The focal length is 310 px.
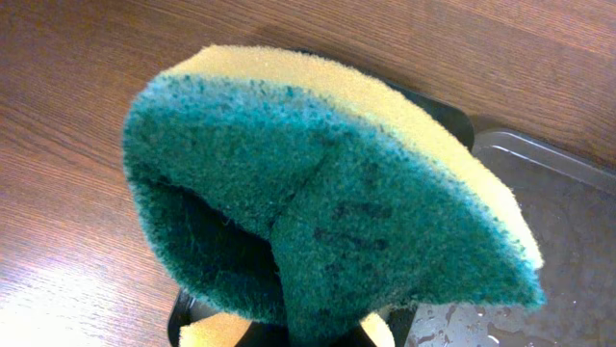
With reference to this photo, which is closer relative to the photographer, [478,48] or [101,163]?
[101,163]

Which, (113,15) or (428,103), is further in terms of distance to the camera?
(113,15)

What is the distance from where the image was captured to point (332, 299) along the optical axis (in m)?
0.067

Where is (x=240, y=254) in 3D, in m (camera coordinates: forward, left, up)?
(0.079, 0.018, -0.021)

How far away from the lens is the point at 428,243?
2.34 inches

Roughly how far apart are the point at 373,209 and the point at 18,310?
373mm

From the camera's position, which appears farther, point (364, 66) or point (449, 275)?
point (364, 66)

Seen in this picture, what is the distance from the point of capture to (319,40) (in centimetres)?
31.4

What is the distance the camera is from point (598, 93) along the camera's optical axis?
1.063ft

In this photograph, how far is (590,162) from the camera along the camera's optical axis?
312 mm

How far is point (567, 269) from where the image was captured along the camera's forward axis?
30.3 cm

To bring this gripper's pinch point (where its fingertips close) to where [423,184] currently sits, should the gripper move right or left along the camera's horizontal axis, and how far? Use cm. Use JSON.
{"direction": "right", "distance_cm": 2.0}

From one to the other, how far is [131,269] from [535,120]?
0.423 m

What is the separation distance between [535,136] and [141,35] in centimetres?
40.9

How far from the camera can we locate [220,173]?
0.060m

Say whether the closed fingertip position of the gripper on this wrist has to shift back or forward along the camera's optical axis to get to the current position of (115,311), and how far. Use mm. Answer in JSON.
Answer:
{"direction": "forward", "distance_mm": 188}

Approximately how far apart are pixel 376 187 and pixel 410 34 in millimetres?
317

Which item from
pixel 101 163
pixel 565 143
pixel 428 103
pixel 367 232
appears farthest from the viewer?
pixel 565 143

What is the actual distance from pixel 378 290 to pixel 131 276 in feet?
0.959

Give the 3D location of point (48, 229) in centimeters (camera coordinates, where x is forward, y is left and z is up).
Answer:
(28.7, 24.2, -5.2)

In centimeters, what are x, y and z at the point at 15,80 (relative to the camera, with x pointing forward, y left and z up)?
(29.7, 28.1, 9.0)

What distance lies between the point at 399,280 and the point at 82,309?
330mm

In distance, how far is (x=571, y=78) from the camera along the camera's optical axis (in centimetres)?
32.4

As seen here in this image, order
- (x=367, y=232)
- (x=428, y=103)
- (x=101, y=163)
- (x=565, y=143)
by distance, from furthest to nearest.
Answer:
(x=565, y=143) > (x=101, y=163) > (x=428, y=103) > (x=367, y=232)

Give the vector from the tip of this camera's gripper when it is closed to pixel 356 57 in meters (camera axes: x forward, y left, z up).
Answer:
(0.219, -0.049, 0.151)

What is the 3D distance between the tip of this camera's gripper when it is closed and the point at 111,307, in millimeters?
276

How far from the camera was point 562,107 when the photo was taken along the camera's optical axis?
0.321 m
